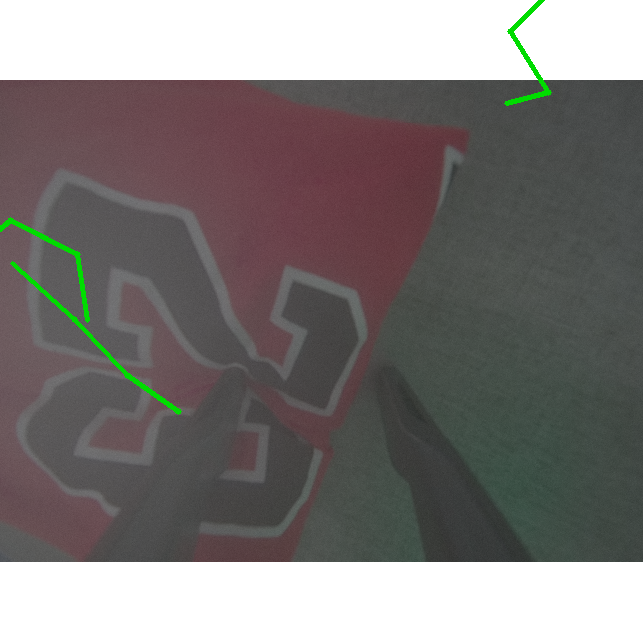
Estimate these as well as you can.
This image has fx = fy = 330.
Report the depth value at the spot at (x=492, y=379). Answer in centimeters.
9.1 cm
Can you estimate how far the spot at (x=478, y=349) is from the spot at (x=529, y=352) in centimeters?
1.3 cm
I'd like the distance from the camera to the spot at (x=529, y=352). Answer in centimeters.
8.9 cm
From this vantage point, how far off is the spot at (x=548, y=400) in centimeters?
8.9 cm
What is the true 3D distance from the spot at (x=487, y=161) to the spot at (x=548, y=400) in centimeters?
6.6 cm
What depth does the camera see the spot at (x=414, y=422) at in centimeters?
8.1 cm
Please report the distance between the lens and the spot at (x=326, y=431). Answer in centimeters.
9.8 cm
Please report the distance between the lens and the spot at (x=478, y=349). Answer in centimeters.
9.1 cm
